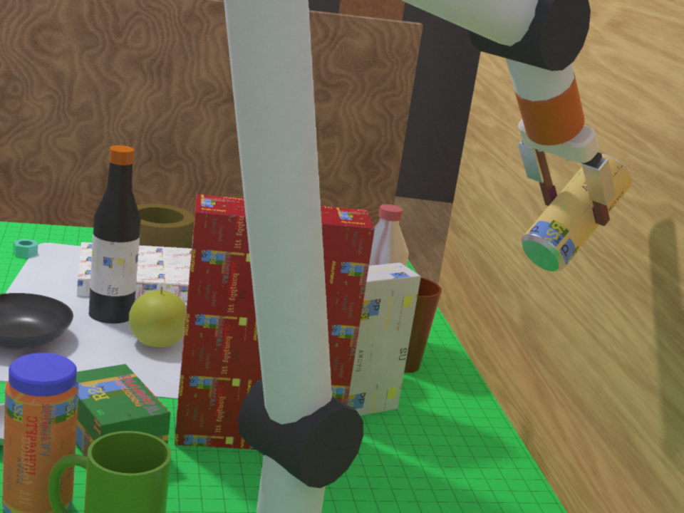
Verify: the surface at <192, 199> has smaller depth from the camera than the bottle at pixel <115, 244>.
Answer:
nope
Tell which is farther away: the surface at <524, 138> or the nut at pixel <25, 248>.
Answer:
the nut at pixel <25, 248>
Is it the surface at <10, 425> or the surface at <431, 411> that's closer to the camera?
Answer:
the surface at <10, 425>
what is distance between the jar at pixel <38, 431> and the bottle at pixel <115, 244>
Answer:
1.5 ft
how far away is the jar at pixel <38, 431> from the camera in this shot
Answer:
3.0 ft
